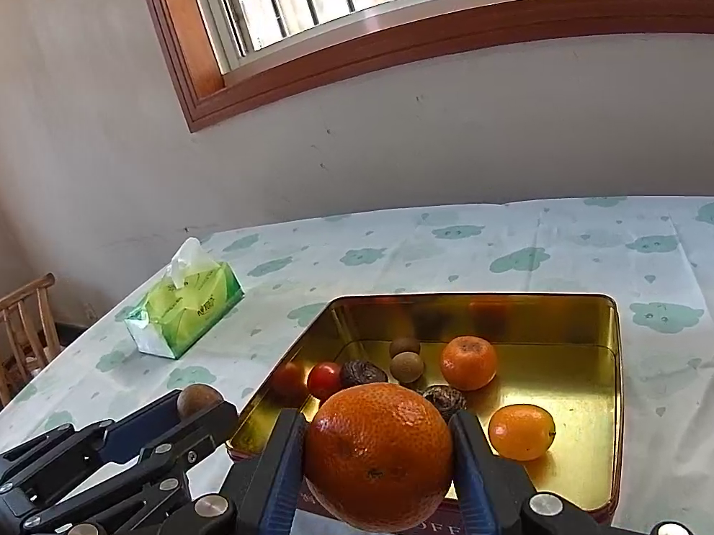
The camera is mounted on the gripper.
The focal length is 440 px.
Depth estimate for the gold metal tray, please. Report lengths in millimeters. Just the number.
325

camera to the large orange at (377, 450) distance pls
Report lengths in millimeters. Just the number.
99

is the tangerine at (469, 359) over 20 millimeters wide
(yes/no)
Yes

Looking at this photo, what's the depth of the green tissue pack? Report lengths in millimeters. Just the number.
507

